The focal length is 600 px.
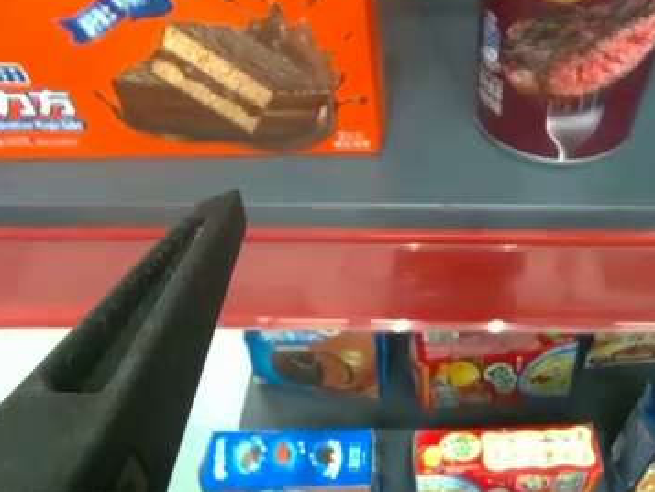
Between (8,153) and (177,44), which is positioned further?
(8,153)

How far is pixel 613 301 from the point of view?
0.670 feet

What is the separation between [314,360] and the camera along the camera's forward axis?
57.0 centimetres

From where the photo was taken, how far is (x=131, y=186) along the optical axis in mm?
241

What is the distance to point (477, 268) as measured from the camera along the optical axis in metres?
0.21

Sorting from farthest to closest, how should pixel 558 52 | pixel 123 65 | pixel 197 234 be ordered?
pixel 123 65, pixel 558 52, pixel 197 234

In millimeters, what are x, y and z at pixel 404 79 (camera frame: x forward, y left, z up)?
(265, -35, 74)

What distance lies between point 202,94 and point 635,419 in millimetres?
393

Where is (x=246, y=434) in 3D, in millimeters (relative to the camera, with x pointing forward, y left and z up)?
(492, 62, -150)

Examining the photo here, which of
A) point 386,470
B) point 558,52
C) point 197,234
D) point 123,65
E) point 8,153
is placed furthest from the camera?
point 386,470

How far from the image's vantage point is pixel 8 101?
0.24 metres

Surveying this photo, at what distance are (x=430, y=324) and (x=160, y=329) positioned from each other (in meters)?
0.14

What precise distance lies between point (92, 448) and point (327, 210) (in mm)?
152

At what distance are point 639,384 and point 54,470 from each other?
581mm

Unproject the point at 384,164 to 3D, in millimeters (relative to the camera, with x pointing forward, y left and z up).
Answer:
(231, -22, 31)

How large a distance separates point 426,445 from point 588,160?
31.4 centimetres

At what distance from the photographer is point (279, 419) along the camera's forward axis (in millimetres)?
588

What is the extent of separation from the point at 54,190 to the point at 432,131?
146 millimetres

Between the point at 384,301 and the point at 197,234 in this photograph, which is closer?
the point at 197,234

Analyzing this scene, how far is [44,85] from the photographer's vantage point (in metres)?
0.23

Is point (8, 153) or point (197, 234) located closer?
point (197, 234)

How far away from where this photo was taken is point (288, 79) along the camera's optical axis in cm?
21.5

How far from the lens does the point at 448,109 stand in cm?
24.9
